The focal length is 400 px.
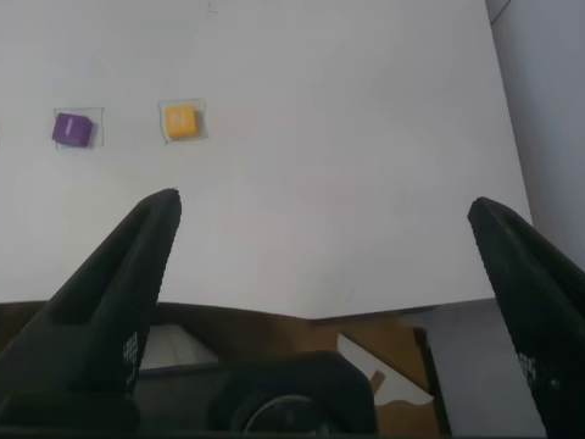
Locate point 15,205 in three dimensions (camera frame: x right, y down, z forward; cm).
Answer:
(-28.1, -1.4, 39.9)

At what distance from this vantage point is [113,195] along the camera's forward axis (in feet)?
1.325

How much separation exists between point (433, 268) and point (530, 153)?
0.179m

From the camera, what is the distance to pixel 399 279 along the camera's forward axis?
1.298ft

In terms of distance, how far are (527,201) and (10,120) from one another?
55.4 cm

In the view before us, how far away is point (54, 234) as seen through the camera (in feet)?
1.295

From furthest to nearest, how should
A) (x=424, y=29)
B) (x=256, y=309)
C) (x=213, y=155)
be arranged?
1. (x=424, y=29)
2. (x=213, y=155)
3. (x=256, y=309)

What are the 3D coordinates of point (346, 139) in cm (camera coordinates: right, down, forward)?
(5.8, -8.5, 42.2)

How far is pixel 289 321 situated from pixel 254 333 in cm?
5.0

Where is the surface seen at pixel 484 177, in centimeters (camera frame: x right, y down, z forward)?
(20.4, -4.5, 41.9)

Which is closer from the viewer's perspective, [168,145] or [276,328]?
[168,145]

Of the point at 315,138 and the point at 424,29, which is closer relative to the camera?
the point at 315,138

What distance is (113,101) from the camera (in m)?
0.422

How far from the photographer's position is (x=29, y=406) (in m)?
0.062

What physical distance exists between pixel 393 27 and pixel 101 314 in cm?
46.4

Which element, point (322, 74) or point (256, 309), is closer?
point (256, 309)

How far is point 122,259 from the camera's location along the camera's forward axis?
0.092 metres

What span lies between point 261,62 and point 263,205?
0.160 metres

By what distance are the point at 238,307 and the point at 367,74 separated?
0.934 feet

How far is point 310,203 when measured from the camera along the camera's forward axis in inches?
16.06

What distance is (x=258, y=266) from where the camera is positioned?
39.5 centimetres

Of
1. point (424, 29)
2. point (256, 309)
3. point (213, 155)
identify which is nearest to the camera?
point (256, 309)

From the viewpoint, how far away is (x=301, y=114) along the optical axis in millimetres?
426
